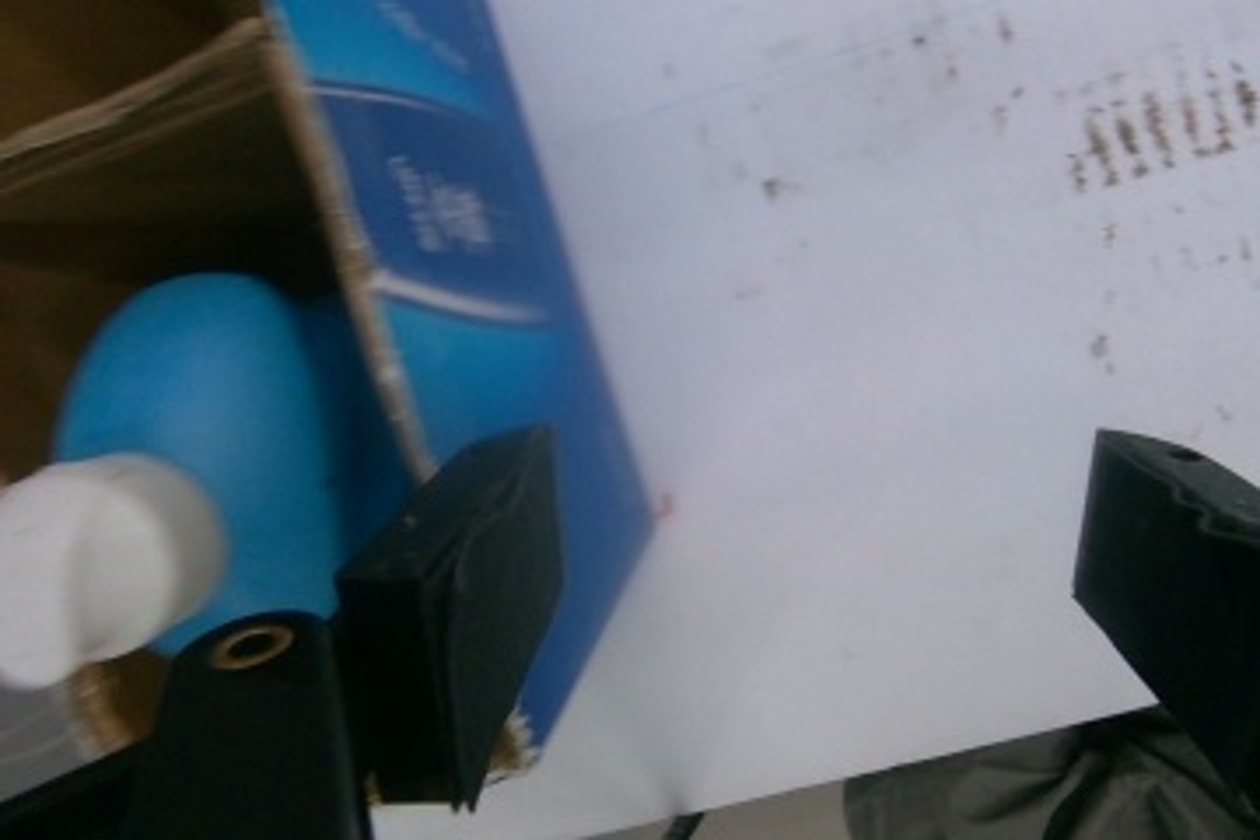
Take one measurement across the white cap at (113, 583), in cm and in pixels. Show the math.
Physical span ≈ 3.3 cm
Edge pixels: (113, 456), (113, 656)
Span in the image = 656 − 456 = 200 px
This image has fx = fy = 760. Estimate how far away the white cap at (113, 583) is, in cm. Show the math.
Distance from the camera = focal length × physical span ÷ span in the image = 760 × 3.3 ÷ 200 = 12.5 cm
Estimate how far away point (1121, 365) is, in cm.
30.5
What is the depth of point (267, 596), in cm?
14.1
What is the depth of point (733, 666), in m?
0.334
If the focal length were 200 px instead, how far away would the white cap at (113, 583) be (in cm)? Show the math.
Distance from the camera = focal length × physical span ÷ span in the image = 200 × 3.3 ÷ 200 = 3.3 cm
